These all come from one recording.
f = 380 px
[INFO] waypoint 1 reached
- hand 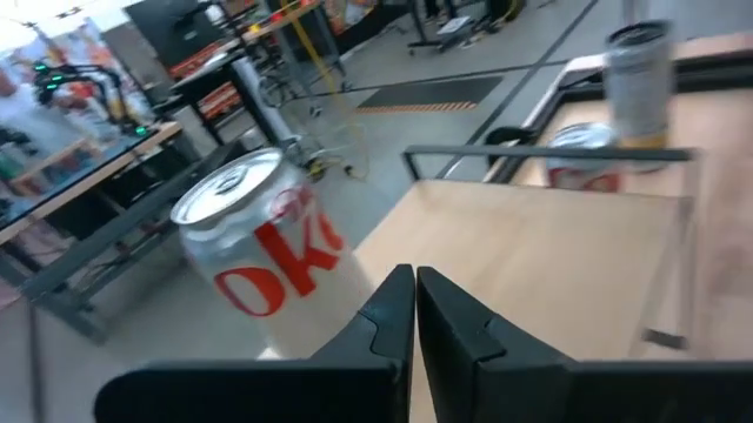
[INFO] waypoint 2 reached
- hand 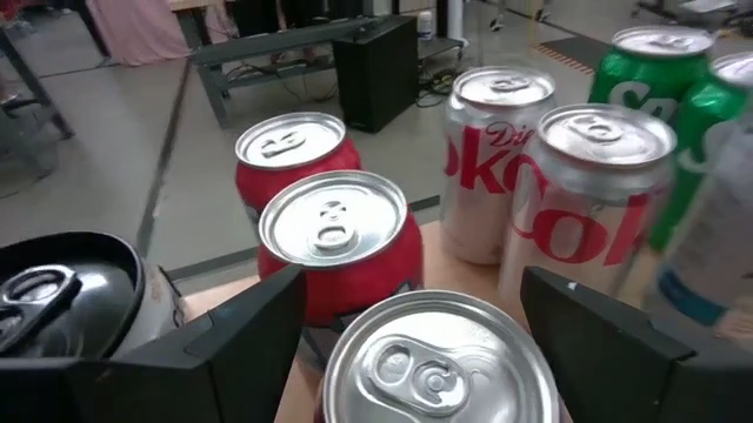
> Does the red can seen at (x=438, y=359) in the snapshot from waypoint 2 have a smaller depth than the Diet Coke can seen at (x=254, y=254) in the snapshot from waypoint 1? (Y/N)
Y.
